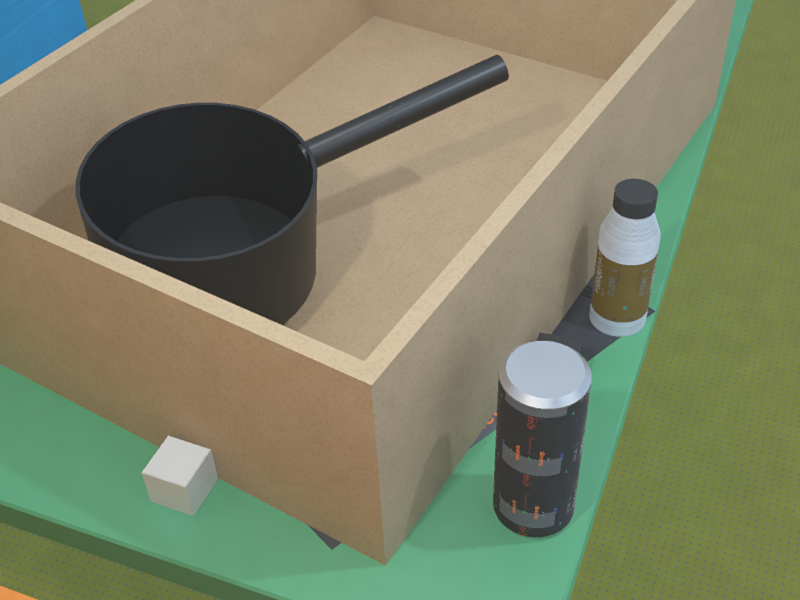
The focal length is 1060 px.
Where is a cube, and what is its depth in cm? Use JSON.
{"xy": [180, 475], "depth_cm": 68.7}
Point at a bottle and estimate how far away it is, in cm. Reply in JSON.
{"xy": [626, 260], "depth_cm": 75.8}
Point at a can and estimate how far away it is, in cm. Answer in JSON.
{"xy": [539, 437], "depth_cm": 60.9}
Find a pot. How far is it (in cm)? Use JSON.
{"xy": [235, 190], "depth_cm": 87.0}
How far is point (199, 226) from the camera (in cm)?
85.0
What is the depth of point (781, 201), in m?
2.114
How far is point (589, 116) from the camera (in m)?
0.728
